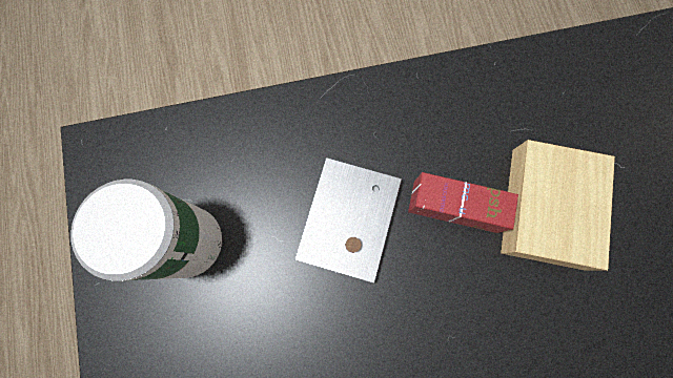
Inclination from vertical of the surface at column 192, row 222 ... 0°
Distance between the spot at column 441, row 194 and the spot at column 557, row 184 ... 11 centimeters
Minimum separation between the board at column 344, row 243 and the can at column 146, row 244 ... 7 centimeters
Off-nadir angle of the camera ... 12°
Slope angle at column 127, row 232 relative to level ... 0°
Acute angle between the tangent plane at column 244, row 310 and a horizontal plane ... 0°
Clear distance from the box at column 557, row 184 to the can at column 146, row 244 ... 26 centimeters
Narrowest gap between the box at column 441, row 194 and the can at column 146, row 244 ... 18 centimeters
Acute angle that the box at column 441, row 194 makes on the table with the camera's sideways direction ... 13°
